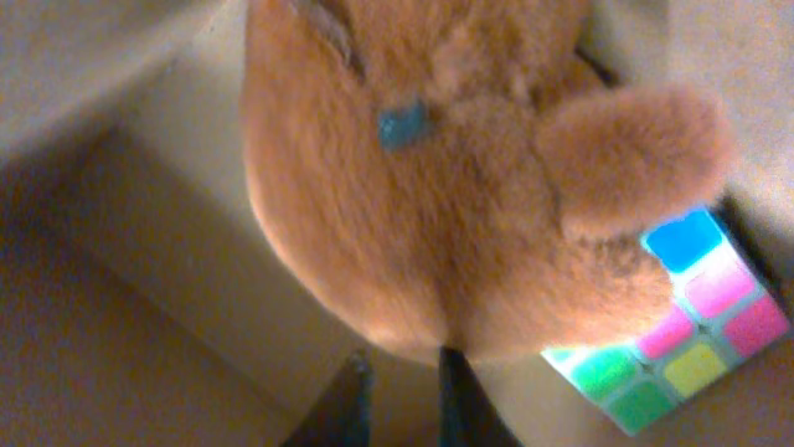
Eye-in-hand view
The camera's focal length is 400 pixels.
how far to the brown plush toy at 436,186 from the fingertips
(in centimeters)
4.6
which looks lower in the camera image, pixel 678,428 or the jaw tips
pixel 678,428
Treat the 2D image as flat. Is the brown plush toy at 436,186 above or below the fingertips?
above
